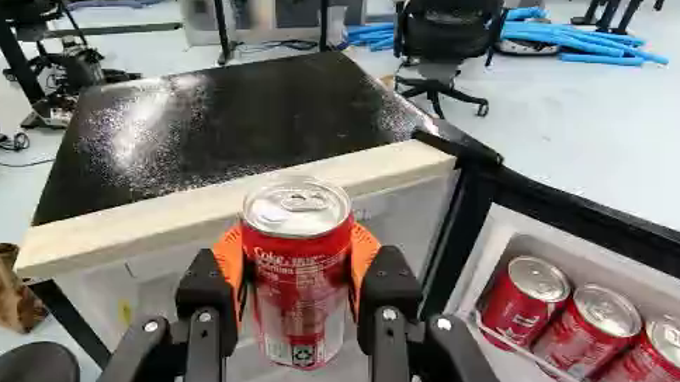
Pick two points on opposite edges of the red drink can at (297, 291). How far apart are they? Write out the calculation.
True size ≈ 11.0 cm
Edges: (297, 177), (297, 367)
Size in the image = 367 − 177 = 190 px
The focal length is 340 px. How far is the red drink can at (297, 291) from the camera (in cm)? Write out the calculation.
Distance from the camera = focal length × true size / size in the image = 340 × 11.0 / 190 = 19.7 cm
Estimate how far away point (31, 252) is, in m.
0.282
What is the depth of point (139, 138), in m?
0.425
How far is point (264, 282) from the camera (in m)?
0.172
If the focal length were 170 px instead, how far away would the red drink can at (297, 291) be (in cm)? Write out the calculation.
Distance from the camera = focal length × true size / size in the image = 170 × 11.0 / 190 = 9.8 cm
